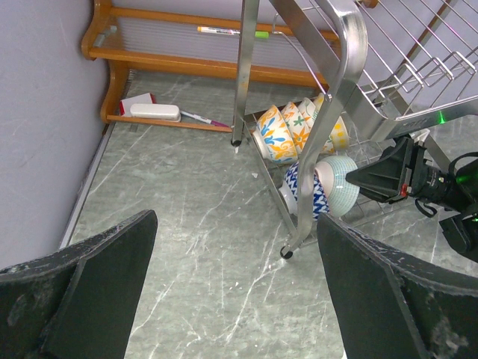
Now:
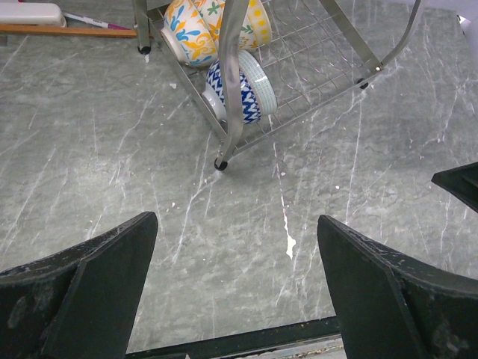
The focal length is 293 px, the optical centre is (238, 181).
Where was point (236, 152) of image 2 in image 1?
[302, 245]
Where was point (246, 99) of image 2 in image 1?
[318, 201]
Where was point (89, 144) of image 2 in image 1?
[177, 217]
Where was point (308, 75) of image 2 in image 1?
hidden
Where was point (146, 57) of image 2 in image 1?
[236, 148]
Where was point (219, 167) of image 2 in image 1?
[284, 255]
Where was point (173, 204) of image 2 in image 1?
[237, 283]
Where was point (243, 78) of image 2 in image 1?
[317, 183]
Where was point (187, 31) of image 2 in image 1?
[274, 137]
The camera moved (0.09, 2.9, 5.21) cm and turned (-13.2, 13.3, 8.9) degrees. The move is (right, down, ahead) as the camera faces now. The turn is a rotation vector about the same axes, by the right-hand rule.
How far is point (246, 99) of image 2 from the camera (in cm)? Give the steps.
Match in image 1: (318, 201)
Lens distortion: small
With the camera's turn undone = (318, 201) rotated by (13.2, -13.3, -8.9) degrees = (246, 126)
Shift in y = 126 − 99 = 27 px
Pixels from centre = 126 − 181 = -55 px
Depth = (focal length × move down − pixels from centre × move ahead) ÷ shift = (293 × 2.9 − (-55) × 5.21) ÷ 27 = (849.7 − (-286.55)) ÷ 27 = 1136.25 ÷ 27 = 42.1 cm
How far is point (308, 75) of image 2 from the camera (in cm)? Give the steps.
Match in image 1: hidden, so can't triangulate
Depth ≈ 62.1 cm
